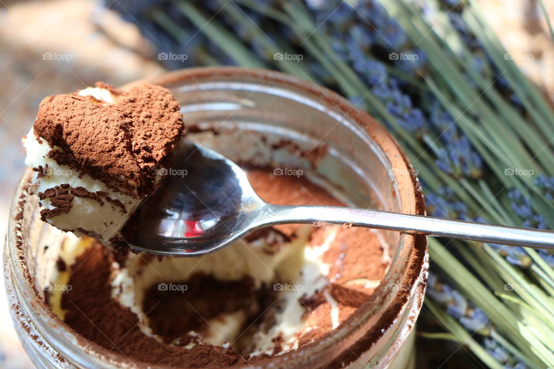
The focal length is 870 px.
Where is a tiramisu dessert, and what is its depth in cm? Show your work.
Pixel: (101, 156)
Edges: (50, 223), (155, 86)
Apparent size = √((155 − 50)² + (223 − 86)²) = 173 px
Real size ≈ 3.2 cm
Distance = focal length × real size ÷ apparent size = 870 × 3.2 ÷ 173 = 16.1 cm
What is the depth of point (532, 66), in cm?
21.8
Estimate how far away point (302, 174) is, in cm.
19.9
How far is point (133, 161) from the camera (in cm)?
15.7
